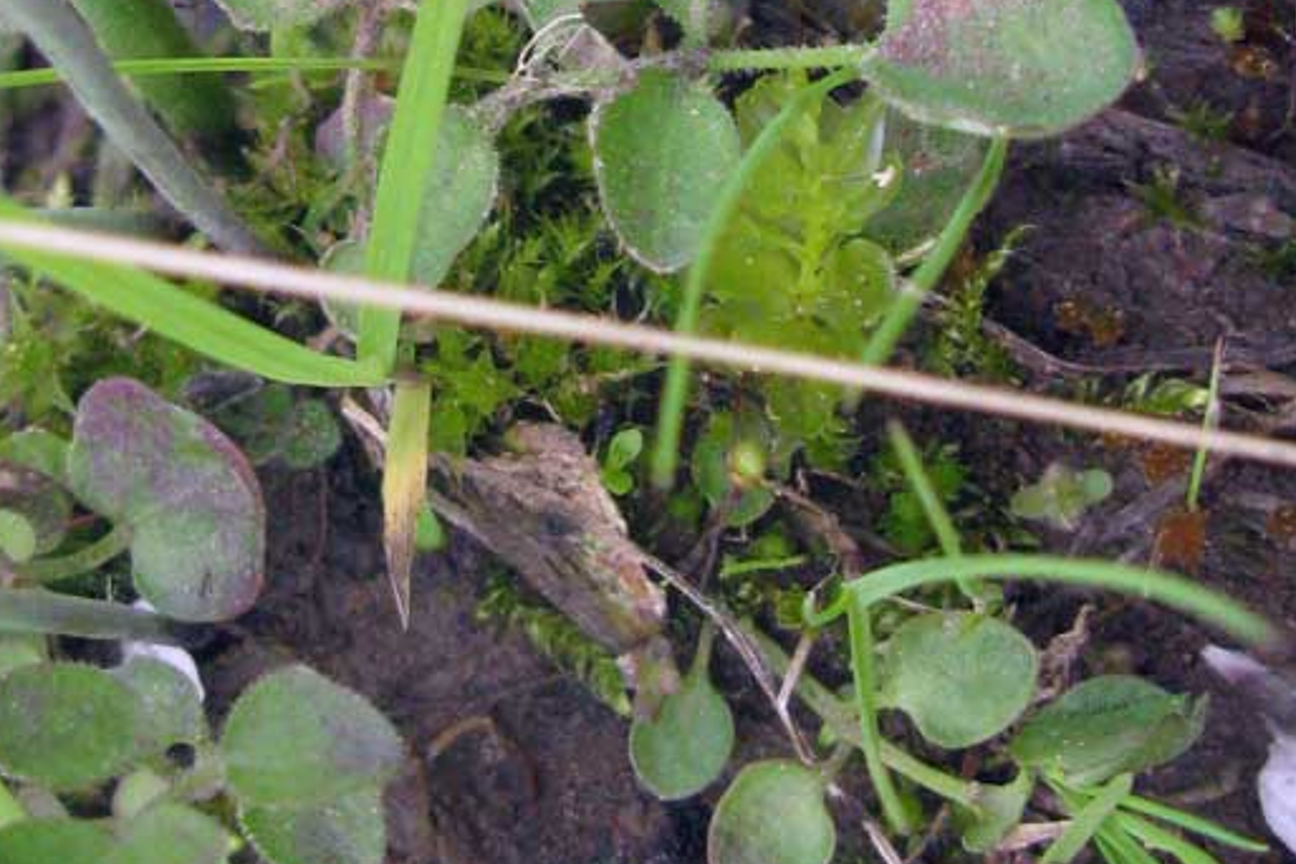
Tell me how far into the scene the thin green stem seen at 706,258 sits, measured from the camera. 0.101 m.
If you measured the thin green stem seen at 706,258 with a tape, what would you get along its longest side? 0.018 m.
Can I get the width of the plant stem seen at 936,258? 0.001 m.
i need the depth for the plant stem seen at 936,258 0.109 m.
